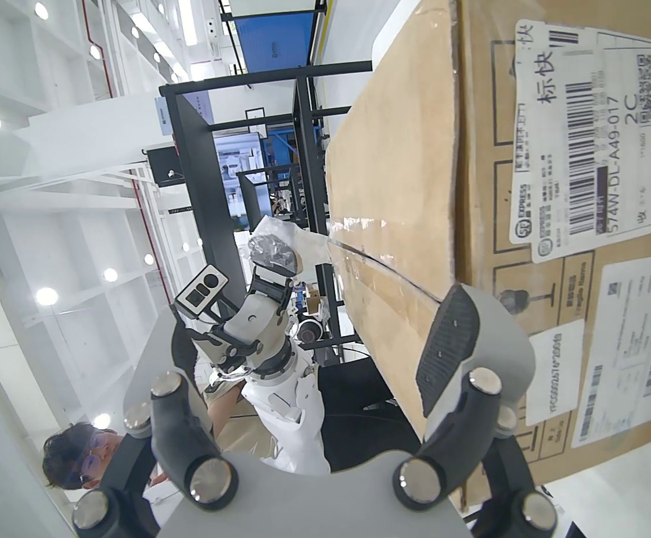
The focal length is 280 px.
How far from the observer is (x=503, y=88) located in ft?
0.311

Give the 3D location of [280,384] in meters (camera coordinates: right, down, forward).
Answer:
(-0.058, 0.150, 0.358)

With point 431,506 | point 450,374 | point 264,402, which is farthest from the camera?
point 264,402

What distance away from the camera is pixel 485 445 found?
0.062 meters

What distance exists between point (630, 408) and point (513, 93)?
185 millimetres

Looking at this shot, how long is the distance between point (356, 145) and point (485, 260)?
0.125 metres

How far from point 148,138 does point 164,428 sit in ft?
14.319

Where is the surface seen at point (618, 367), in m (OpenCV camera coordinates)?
(0.156, 0.053, 0.135)

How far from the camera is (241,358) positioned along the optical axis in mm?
276

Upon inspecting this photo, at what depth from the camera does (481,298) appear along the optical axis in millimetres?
86

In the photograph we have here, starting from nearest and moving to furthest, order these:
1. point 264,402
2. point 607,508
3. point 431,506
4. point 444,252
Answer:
point 431,506
point 444,252
point 607,508
point 264,402

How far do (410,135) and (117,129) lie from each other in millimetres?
4486

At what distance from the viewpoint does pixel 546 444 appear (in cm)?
13.7

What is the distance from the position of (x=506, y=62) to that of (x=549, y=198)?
5.3 centimetres

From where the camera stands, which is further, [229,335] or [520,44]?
[229,335]

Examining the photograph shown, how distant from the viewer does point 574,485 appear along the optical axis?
25.6cm

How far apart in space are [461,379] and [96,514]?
9.0 centimetres

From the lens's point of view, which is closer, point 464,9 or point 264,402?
point 464,9

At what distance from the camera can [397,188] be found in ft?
0.461

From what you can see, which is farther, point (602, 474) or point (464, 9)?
point (602, 474)

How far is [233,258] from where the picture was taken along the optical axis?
3.110 feet

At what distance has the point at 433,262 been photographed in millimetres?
117

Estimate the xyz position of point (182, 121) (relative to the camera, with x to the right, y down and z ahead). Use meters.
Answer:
(-0.366, -0.372, 0.712)
